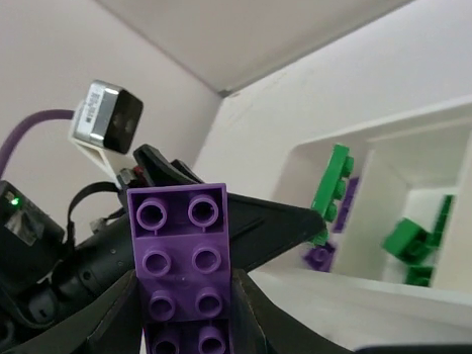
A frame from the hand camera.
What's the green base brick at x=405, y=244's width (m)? 0.033
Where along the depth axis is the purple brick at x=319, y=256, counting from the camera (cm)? 38.6
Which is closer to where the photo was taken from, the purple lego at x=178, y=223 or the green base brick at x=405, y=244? purple lego
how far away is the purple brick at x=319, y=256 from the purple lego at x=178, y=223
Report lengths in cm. 28.4
